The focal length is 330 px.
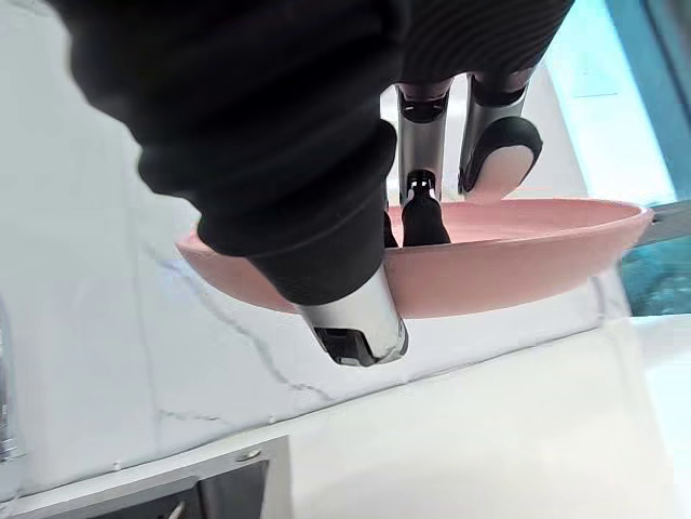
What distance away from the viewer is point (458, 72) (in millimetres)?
78

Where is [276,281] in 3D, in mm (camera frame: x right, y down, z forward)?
(-14, 2, 73)

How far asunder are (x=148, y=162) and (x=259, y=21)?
0.03 metres

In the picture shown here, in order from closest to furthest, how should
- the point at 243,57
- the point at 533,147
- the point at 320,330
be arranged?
the point at 243,57
the point at 320,330
the point at 533,147

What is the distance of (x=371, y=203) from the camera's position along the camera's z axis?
2.48 inches

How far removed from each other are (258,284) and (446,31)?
81 mm

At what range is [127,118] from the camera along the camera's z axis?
0.159ft

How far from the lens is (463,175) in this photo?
0.14 metres

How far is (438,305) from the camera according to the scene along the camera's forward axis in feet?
0.33

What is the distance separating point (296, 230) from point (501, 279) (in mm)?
66

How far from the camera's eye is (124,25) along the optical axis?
38mm

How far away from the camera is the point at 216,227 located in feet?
0.20

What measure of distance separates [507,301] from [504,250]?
0.02 metres

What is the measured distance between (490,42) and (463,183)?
7.3cm

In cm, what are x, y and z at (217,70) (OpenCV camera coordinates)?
(-1.5, -2.6, 4.1)

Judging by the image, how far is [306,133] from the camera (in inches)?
1.88

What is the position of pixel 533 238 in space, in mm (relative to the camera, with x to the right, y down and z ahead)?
(52, -9, 86)

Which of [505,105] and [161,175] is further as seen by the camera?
[505,105]

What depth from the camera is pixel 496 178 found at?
0.432 feet

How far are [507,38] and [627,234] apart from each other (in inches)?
2.93

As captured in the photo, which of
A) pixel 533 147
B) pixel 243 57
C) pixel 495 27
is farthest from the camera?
pixel 533 147

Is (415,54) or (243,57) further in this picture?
(415,54)

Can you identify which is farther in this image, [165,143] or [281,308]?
[281,308]
